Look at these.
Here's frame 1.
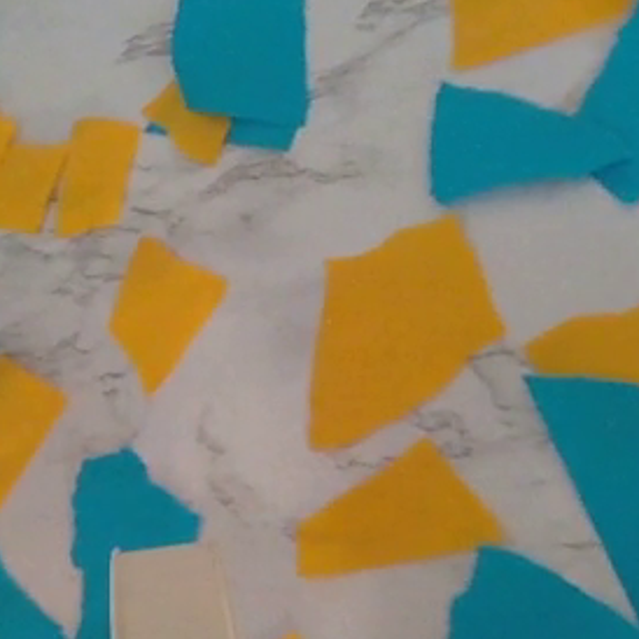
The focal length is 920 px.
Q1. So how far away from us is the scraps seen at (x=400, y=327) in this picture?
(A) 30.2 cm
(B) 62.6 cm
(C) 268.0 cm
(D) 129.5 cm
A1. (A)

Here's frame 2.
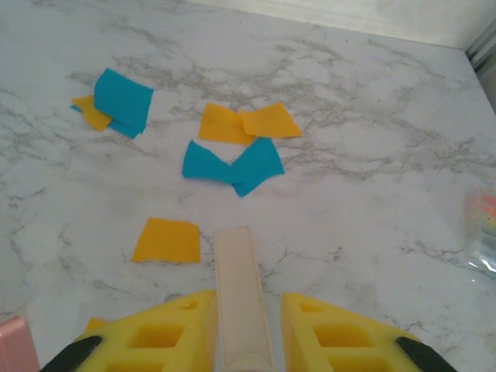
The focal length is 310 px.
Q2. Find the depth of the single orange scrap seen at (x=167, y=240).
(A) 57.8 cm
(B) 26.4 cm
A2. (B)

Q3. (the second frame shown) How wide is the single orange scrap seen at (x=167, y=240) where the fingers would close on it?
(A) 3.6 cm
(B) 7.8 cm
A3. (A)

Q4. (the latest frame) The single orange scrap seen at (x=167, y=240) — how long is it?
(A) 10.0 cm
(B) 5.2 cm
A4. (B)

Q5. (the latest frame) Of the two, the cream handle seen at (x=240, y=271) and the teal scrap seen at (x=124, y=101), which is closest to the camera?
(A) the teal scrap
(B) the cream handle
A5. (B)

